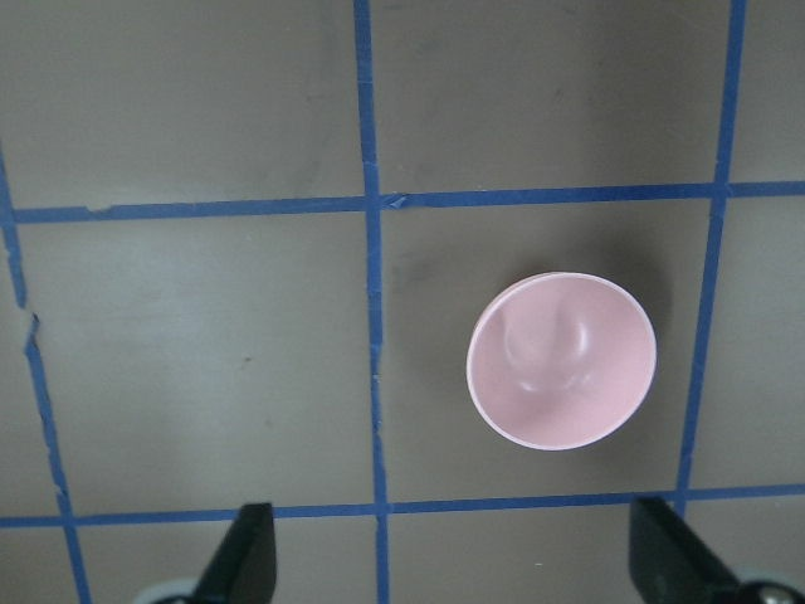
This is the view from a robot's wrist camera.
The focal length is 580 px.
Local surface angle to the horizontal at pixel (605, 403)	68 degrees
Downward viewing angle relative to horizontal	74 degrees
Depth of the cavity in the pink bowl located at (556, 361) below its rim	5.2 cm
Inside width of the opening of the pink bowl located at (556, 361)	11.4 cm
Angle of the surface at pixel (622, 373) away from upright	23 degrees
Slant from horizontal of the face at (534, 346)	1 degree
